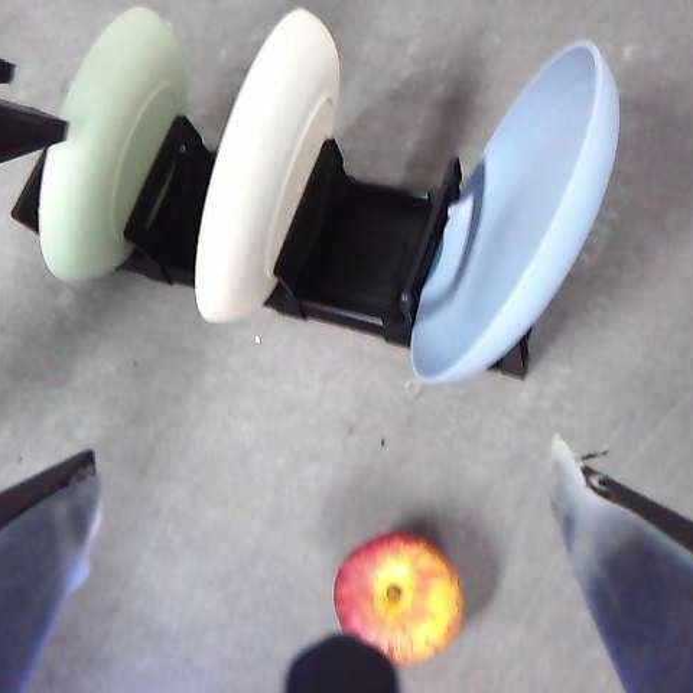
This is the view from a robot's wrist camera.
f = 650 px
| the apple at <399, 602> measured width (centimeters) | 7 |
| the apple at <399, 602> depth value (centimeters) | 35 |
